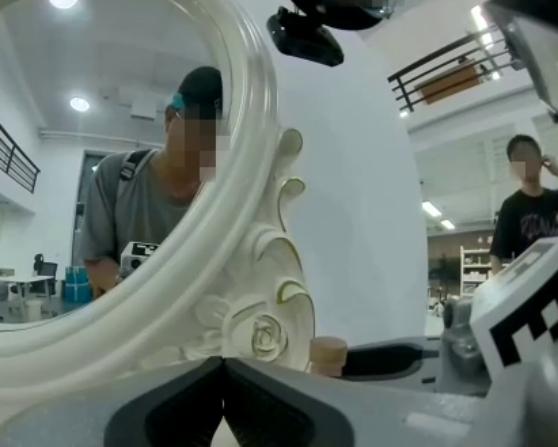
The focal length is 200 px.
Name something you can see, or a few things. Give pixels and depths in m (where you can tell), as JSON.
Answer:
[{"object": "cork", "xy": [327, 356], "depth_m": 0.139}, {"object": "large white carved mirror", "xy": [60, 147]}]

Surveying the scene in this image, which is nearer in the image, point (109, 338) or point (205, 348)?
point (109, 338)

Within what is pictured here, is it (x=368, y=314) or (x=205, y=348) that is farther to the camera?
(x=368, y=314)

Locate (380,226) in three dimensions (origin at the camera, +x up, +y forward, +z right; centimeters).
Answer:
(-0.1, 44.0, 21.7)

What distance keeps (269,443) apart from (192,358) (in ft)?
0.35

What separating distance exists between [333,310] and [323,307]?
0.03m

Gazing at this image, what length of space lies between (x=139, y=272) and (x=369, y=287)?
15.33 inches

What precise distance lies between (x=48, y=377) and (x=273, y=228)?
0.23 m

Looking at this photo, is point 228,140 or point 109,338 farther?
point 228,140

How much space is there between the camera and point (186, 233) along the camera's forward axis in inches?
5.63

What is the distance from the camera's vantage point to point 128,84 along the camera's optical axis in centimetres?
326.2

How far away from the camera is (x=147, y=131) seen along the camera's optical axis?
4.13m

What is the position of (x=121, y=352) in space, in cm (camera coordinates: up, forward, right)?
(-8.8, 9.5, -10.5)

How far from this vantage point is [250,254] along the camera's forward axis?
0.596 feet

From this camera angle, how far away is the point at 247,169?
188mm

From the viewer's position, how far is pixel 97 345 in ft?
0.28

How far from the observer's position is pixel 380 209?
0.45 metres

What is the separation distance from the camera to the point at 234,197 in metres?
0.17
